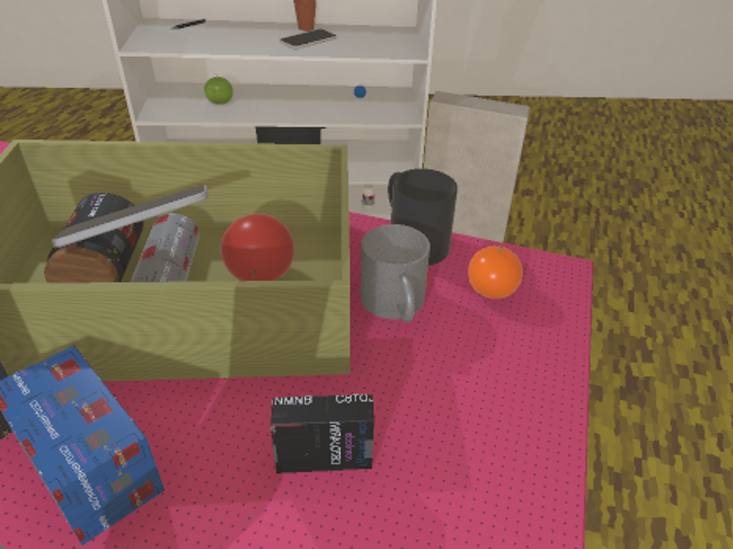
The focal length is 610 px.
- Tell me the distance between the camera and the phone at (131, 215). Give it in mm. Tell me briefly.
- Approximately 616 mm.
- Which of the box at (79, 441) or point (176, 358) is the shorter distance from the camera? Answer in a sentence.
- That's the box at (79, 441).
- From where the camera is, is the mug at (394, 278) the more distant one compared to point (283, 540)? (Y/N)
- Y
